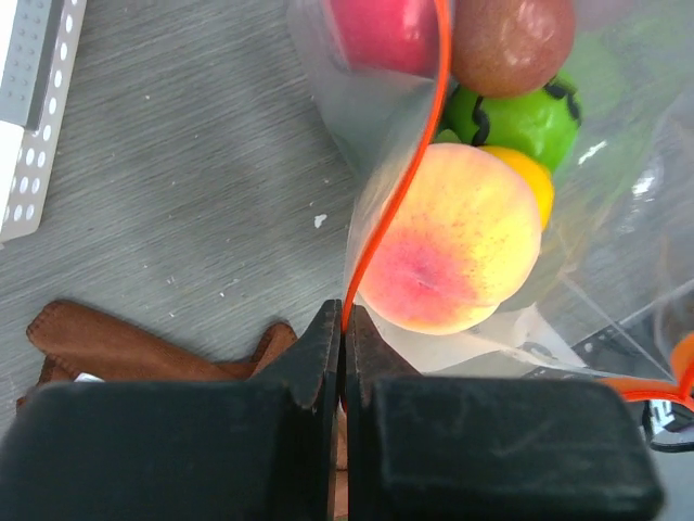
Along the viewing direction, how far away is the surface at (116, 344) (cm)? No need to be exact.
26
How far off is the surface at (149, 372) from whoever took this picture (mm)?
266
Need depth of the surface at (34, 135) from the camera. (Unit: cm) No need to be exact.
21
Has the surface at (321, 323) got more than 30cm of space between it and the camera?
No.
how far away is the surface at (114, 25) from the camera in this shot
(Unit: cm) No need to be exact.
25
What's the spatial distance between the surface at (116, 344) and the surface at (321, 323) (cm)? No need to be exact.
20
